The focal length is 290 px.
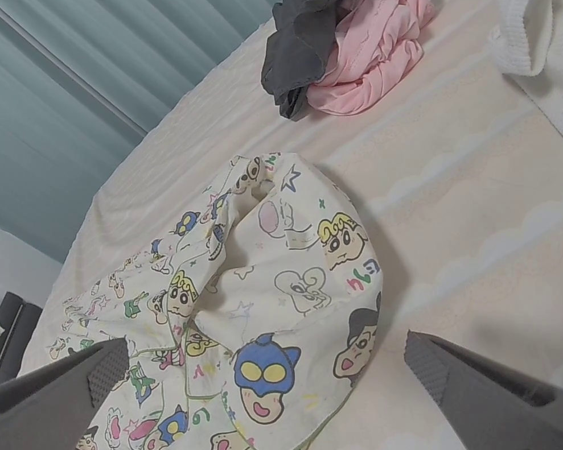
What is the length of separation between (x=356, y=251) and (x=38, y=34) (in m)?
1.835

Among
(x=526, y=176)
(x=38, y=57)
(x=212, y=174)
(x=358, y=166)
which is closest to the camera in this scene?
(x=526, y=176)

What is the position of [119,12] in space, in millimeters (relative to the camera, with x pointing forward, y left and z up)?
(1069, 768, 1006)

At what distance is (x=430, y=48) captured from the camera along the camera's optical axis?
0.262m

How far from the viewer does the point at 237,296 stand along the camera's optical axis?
25.8 cm

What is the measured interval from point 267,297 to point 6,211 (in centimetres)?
265.1

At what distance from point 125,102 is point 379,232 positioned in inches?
64.84

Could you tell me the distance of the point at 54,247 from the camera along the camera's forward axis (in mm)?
2106

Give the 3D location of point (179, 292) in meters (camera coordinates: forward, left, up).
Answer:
(0.256, 0.091, -0.062)

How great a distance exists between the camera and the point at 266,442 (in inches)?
6.17

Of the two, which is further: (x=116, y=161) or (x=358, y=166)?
(x=116, y=161)

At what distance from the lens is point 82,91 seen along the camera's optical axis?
129.7 cm

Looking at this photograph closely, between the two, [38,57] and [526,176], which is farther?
[38,57]

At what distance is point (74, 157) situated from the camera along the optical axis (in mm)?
1570

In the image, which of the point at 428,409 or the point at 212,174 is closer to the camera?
the point at 428,409

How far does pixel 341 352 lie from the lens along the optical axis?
15.2cm

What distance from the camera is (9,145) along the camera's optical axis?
142.1cm

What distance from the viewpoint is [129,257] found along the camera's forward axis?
1.642ft

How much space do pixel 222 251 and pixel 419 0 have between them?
350 mm

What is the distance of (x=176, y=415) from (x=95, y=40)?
64.62 inches

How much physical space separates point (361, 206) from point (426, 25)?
0.255 m

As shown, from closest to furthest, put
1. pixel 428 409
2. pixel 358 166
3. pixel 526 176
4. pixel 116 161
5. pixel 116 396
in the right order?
pixel 428 409
pixel 526 176
pixel 358 166
pixel 116 396
pixel 116 161

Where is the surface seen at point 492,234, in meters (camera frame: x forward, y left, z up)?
(0.148, -0.119, -0.008)
